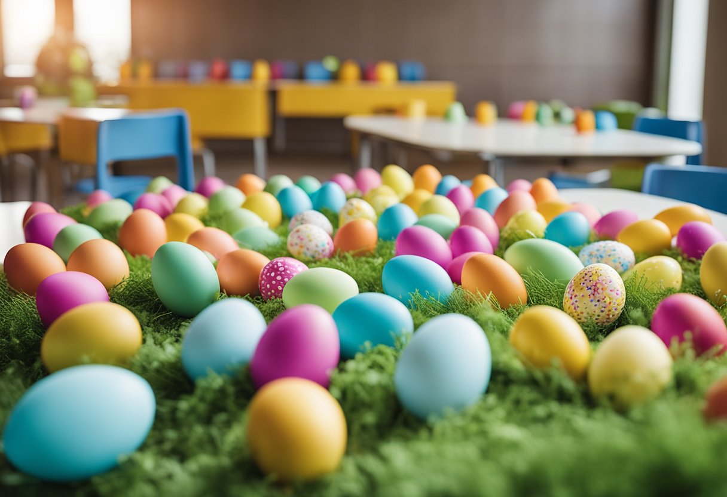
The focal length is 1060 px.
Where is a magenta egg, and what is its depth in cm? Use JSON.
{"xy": [297, 346], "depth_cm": 55.7}
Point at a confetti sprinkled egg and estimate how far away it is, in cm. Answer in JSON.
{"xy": [595, 295], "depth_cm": 65.9}
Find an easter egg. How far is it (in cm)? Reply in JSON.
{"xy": [443, 367], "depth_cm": 53.2}
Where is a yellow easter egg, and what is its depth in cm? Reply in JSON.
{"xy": [296, 429], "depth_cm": 49.1}
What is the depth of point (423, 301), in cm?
67.5
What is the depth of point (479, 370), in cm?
54.0
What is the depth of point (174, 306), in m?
0.696
